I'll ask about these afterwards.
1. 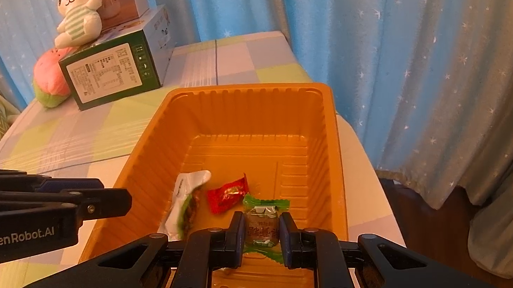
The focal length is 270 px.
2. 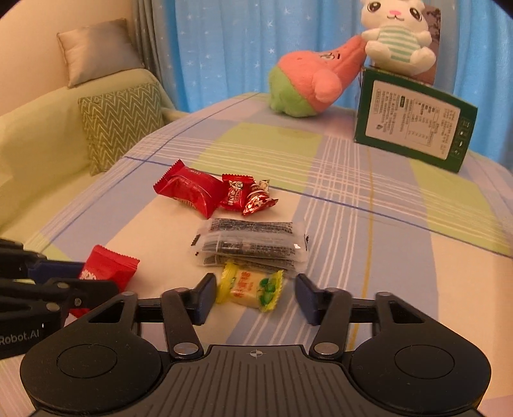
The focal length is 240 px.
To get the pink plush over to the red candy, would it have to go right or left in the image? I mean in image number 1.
right
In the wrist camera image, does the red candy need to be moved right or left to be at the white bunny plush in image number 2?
right
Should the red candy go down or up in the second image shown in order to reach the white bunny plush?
up
